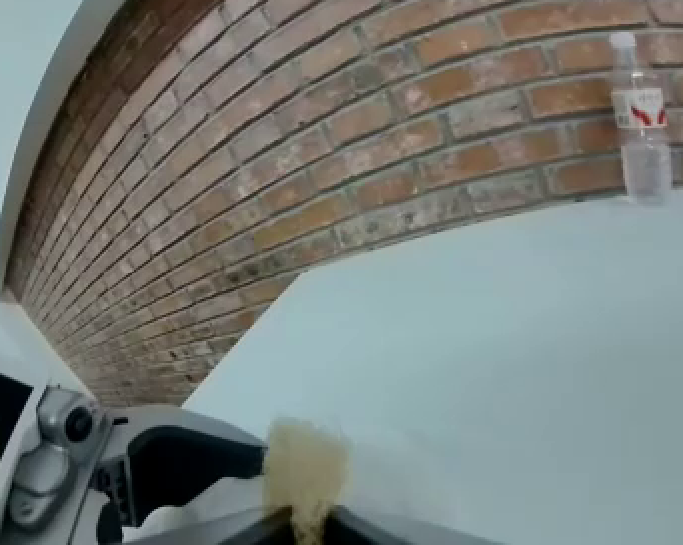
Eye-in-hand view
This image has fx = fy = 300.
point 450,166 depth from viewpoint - 491 mm
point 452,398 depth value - 188 mm
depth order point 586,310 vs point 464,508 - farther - Point 586,310
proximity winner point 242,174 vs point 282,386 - Point 282,386
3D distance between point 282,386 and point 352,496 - 154 mm
